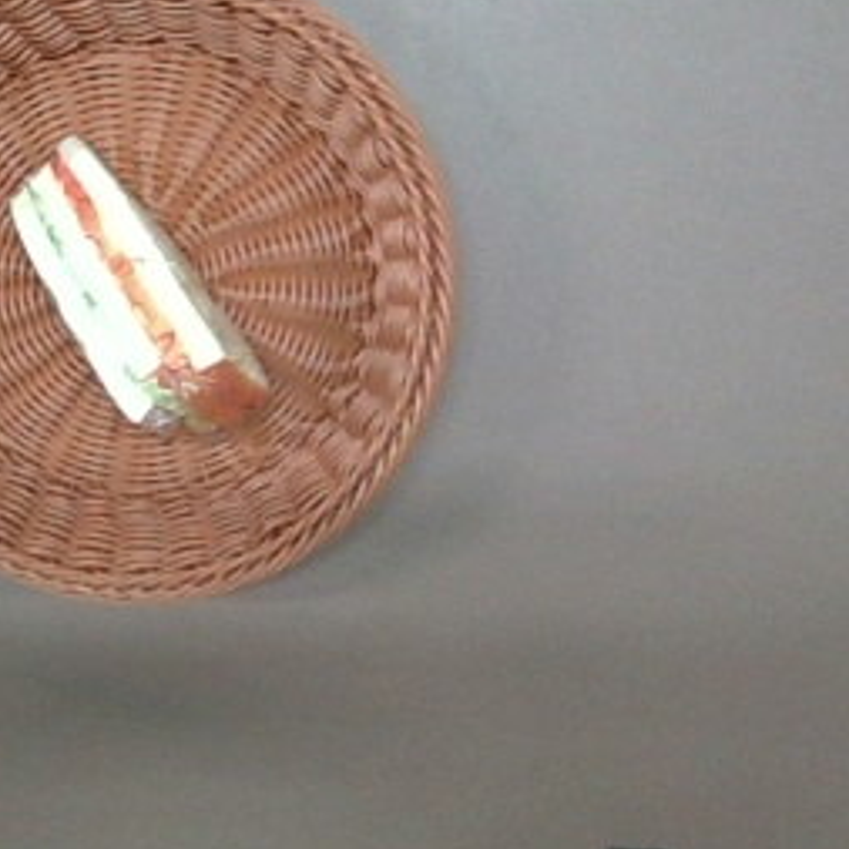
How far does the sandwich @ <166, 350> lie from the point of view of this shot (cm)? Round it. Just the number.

52

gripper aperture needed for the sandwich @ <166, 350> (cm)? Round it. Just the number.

5

